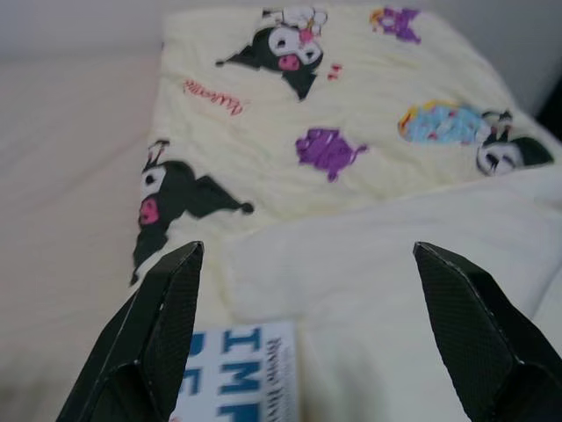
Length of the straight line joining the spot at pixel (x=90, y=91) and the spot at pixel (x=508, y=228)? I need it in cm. 82.4cm
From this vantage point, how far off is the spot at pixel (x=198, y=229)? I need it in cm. 47.2cm
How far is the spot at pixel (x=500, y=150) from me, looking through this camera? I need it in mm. 519mm
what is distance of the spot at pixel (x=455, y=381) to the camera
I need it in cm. 8.9cm
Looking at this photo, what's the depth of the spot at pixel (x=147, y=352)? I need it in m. 0.069m
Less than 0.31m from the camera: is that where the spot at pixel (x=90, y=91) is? no
